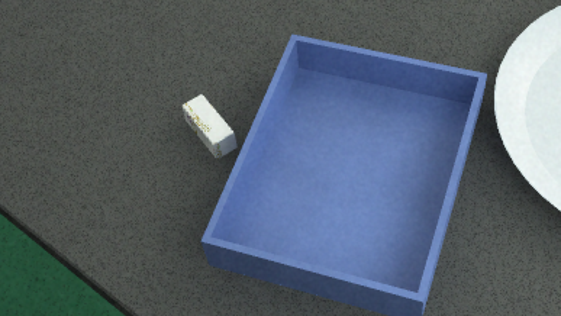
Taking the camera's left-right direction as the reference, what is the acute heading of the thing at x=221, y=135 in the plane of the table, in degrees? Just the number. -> 56
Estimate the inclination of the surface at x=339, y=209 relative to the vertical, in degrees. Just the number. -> 90
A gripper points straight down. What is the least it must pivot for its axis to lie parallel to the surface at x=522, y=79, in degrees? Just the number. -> 65
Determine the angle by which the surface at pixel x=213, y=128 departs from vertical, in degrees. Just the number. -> 89
